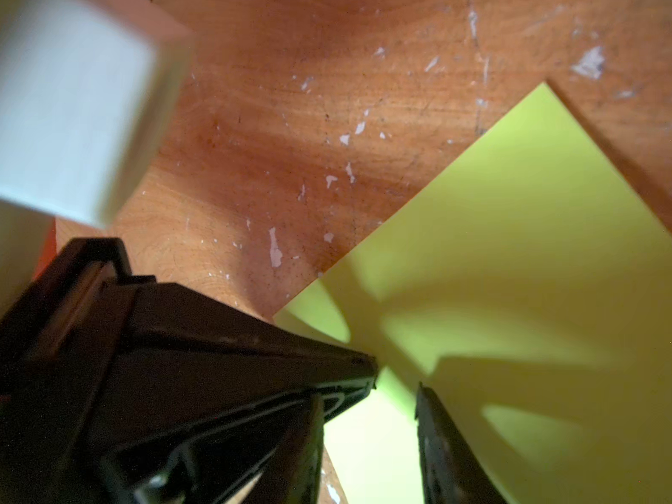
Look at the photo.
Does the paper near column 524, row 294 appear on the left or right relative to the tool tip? Right
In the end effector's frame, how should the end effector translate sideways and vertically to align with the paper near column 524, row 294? Right: 1.8 inches / up: 1.5 inches
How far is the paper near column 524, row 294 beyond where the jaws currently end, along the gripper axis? ~0.3 inches
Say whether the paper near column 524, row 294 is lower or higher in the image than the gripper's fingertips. Higher
